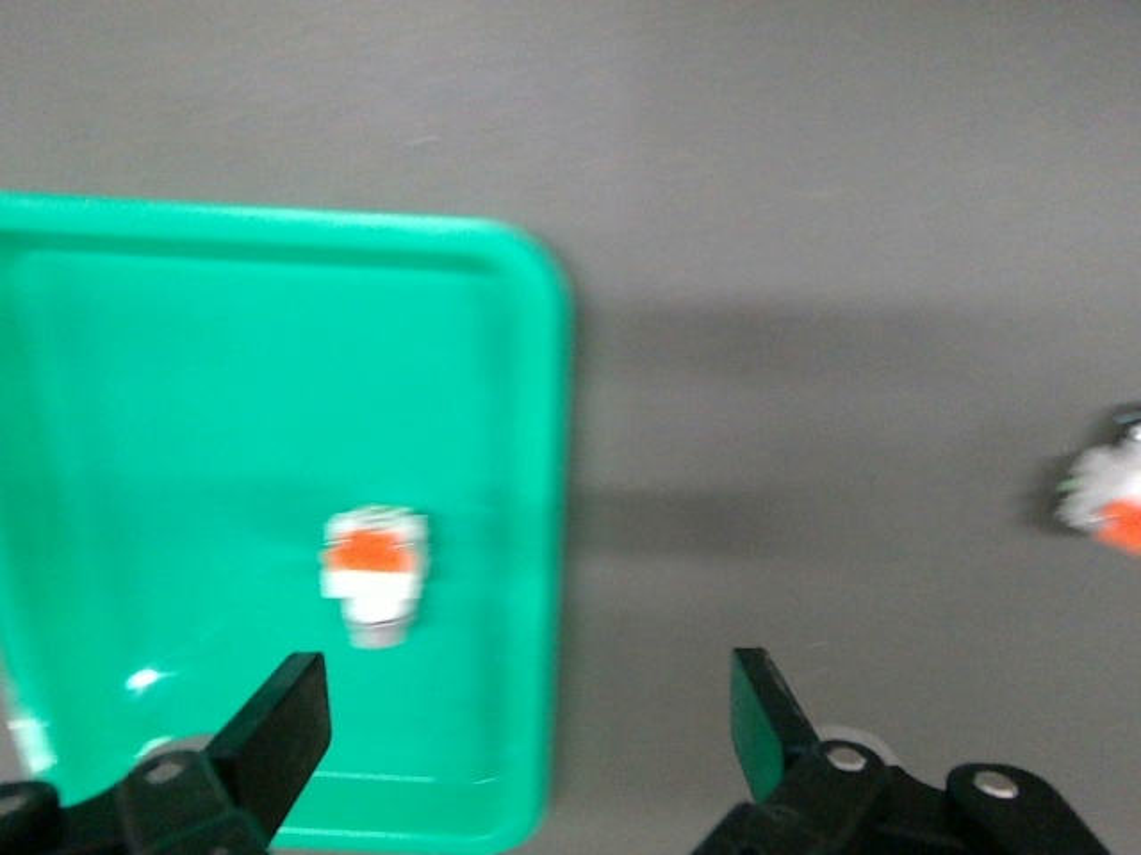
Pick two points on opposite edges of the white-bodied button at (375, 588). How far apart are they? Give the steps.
Physical span ≈ 6.9 cm
Opposite edges: (375, 506), (375, 647)
Span in the image = 647 - 506 = 141 px
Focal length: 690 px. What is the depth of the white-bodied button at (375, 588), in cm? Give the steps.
Distance = focal length * physical span / span in the image = 690 * 6.9 / 141 = 33.8 cm
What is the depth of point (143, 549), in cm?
34.5
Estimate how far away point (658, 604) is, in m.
0.353
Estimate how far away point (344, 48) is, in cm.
27.1
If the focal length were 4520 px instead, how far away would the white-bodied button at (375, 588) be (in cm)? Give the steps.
Distance = focal length * physical span / span in the image = 4520 * 6.9 / 141 = 221.2 cm
